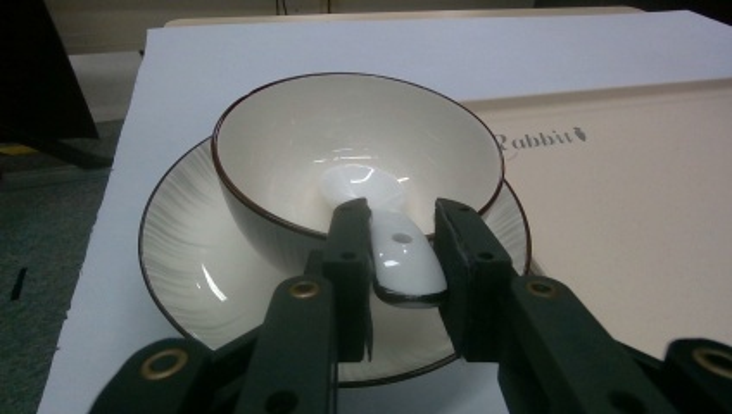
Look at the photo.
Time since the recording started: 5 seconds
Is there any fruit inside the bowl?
No, there is no fruit in the bowl.

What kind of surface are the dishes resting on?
They are on a table with a white covering.

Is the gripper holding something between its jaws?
Yes, it is holding the white handle of a utensil.

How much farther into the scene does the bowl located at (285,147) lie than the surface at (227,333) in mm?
31 mm

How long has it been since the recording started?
5 seconds

